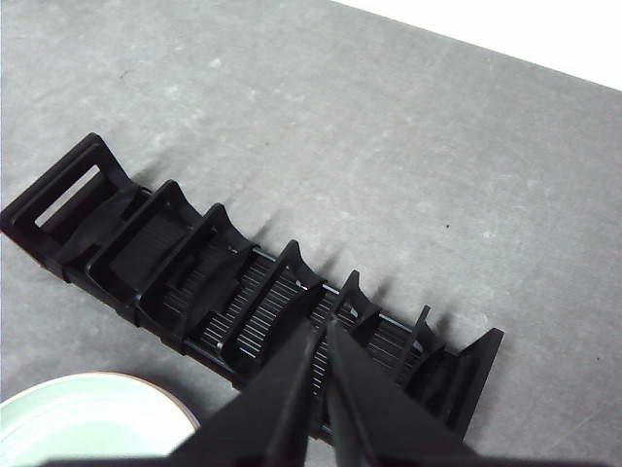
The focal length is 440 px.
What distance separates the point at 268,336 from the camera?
0.36m

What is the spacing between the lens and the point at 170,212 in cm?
40.6

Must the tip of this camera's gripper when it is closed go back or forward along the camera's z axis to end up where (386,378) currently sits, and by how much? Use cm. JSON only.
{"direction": "back", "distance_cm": 3.5}

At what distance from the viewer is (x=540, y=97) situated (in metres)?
0.54

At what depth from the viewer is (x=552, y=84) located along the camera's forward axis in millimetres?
551

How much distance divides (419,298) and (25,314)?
0.36 metres

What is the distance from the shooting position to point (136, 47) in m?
0.61

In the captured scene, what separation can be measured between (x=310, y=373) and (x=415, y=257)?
0.34 meters

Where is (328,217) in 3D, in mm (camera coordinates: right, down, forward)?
(10, -15, 454)

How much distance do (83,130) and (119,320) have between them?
258 millimetres

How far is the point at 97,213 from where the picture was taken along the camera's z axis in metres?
0.43

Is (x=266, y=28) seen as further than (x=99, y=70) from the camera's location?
Yes

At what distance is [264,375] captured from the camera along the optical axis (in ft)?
0.30

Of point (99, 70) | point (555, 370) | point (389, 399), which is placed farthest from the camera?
point (99, 70)

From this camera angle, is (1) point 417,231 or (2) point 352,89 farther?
(2) point 352,89

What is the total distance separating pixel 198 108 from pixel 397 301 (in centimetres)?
33.9

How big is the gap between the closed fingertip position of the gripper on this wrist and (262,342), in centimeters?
24.5

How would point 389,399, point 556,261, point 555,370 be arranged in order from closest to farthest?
point 389,399 < point 555,370 < point 556,261

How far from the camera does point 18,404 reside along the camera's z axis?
33.4 centimetres

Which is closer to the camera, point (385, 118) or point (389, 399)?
point (389, 399)

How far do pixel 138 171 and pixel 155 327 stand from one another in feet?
0.66

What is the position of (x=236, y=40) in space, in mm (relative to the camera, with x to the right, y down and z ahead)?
(-115, -268, 615)

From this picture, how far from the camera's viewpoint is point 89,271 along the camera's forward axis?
345 mm

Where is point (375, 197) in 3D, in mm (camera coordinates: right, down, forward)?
(61, -36, 467)

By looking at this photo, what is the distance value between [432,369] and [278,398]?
0.995 ft

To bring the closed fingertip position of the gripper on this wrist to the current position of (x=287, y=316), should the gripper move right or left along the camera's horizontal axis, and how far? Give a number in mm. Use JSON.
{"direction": "left", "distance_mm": 28}

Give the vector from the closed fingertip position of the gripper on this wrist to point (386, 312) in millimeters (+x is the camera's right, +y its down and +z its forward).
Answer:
(60, 44, 275)
